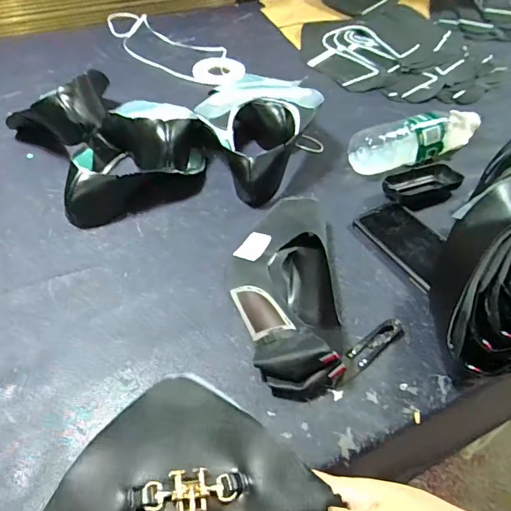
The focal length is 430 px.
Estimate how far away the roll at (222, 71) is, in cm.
85.0
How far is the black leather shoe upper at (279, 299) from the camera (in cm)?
47.4
